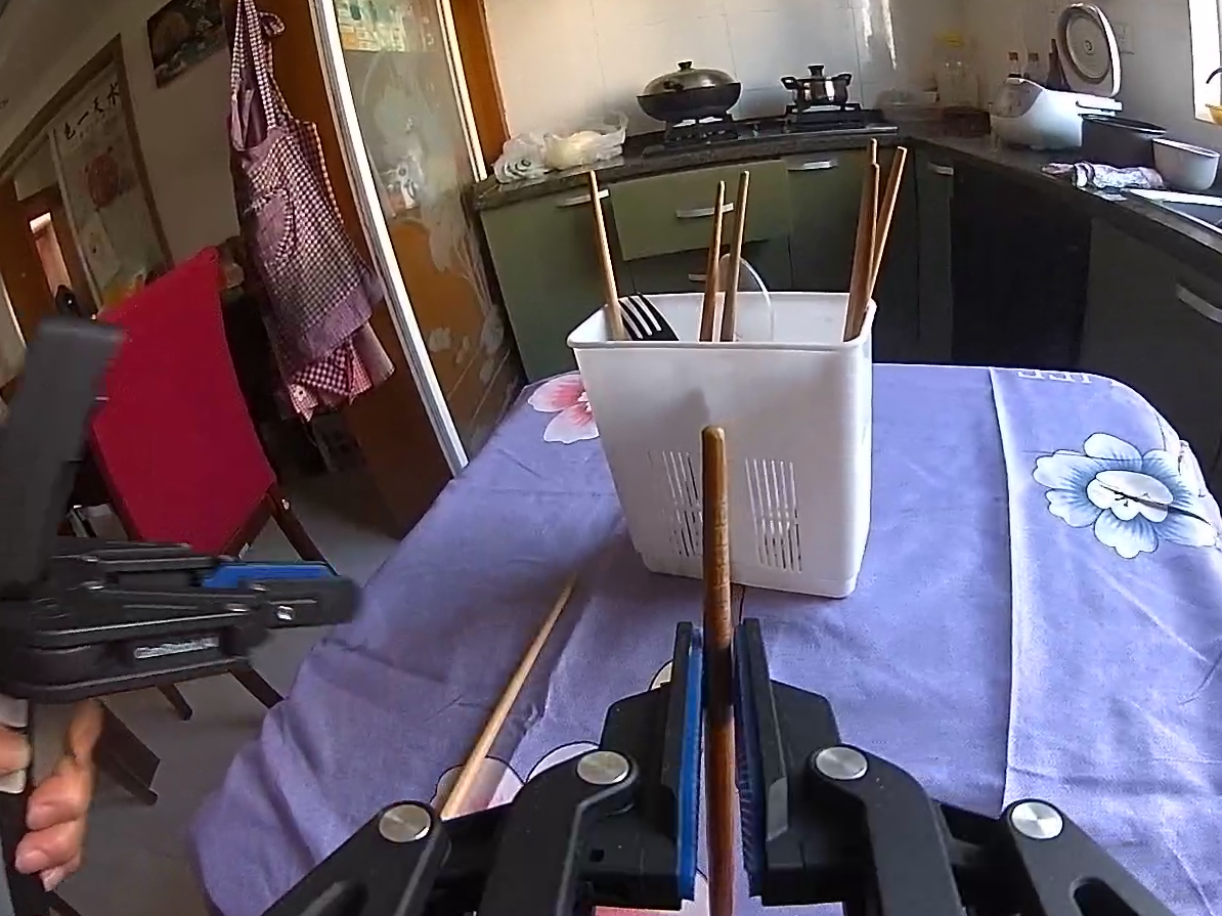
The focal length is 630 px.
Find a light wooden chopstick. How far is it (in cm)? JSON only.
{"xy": [512, 692], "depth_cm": 32.7}
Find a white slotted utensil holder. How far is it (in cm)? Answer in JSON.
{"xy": [744, 412], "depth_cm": 28.7}
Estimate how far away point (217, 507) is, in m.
1.03
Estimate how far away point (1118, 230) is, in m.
0.78
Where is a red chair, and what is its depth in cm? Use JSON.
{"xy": [171, 402], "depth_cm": 86.9}
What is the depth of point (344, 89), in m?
0.90
